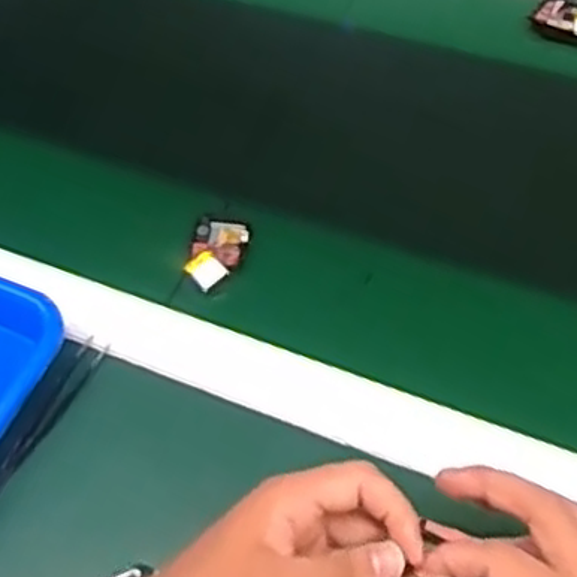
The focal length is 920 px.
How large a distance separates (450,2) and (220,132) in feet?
0.760

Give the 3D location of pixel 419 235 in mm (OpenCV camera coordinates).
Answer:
(120, -51, 851)

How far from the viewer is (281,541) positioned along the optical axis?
0.424 m

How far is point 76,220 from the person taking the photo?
82.8cm

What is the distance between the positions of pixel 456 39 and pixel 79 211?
365 millimetres

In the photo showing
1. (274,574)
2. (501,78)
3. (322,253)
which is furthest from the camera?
(501,78)

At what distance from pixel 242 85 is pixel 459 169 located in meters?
0.210

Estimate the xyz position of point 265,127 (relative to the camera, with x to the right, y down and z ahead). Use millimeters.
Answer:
(-20, -144, 807)

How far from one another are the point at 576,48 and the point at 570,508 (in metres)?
0.412

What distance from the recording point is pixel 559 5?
0.702 metres

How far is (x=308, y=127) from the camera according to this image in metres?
0.808

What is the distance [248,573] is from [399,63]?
19.41 inches

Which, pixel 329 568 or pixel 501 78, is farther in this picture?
pixel 501 78

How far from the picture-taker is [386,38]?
2.513ft

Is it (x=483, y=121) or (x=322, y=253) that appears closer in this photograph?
(x=322, y=253)

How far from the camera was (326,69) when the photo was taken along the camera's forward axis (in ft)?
2.576

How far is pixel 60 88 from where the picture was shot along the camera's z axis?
52.56 inches

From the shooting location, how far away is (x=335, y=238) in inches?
23.54

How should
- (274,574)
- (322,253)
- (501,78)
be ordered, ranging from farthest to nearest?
1. (501,78)
2. (322,253)
3. (274,574)

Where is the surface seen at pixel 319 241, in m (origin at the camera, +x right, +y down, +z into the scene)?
(0.020, -0.032, 0.599)

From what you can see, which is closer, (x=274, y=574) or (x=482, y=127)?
(x=274, y=574)

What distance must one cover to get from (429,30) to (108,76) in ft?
2.190

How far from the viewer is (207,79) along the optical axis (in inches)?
32.03
